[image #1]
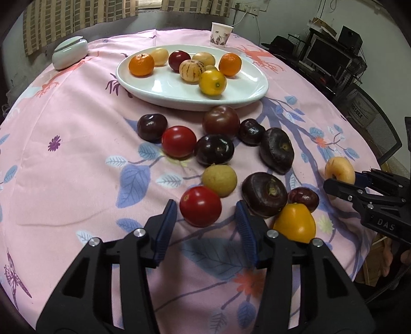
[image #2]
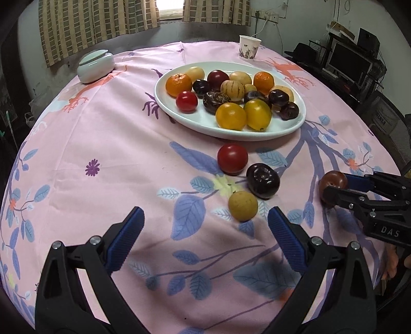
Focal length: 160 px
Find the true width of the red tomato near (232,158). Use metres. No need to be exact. 0.03
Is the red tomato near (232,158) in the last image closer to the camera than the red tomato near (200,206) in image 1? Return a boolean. false
